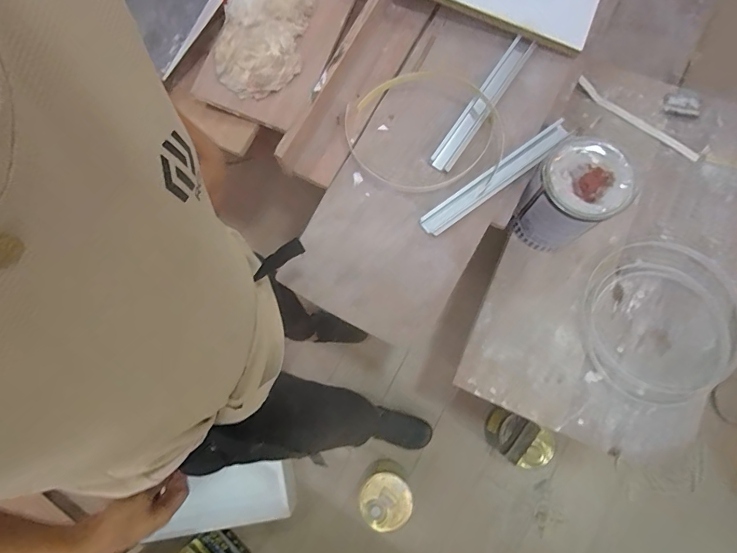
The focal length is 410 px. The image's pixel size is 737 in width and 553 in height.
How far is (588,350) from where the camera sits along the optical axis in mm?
900

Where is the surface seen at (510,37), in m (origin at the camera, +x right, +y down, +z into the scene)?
(0.299, -0.506, 0.892)

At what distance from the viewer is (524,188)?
842 millimetres

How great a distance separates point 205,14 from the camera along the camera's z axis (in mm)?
894

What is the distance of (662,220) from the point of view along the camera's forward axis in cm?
96.5

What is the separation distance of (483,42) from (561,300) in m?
0.59

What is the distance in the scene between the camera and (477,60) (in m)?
0.91

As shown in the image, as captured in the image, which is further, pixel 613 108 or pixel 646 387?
pixel 613 108

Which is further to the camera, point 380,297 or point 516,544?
point 516,544

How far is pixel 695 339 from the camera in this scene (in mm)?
890

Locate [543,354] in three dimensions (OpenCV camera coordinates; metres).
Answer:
(0.375, 0.169, 0.912)

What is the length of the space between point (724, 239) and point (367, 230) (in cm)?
79.1

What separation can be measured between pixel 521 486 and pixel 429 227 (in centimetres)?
107.6

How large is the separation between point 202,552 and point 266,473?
0.28 meters

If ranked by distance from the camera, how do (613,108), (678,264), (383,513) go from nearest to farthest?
(678,264)
(613,108)
(383,513)

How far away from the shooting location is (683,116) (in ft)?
3.37

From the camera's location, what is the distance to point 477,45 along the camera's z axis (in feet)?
3.02

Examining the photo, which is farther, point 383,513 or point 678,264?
point 383,513

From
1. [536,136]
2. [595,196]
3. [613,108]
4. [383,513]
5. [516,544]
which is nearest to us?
[595,196]

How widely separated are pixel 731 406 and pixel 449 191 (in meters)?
1.47

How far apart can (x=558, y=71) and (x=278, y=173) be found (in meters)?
1.11

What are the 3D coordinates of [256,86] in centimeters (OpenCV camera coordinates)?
(-23.5, -39.6, 85.3)

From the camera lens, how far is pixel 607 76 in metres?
1.10
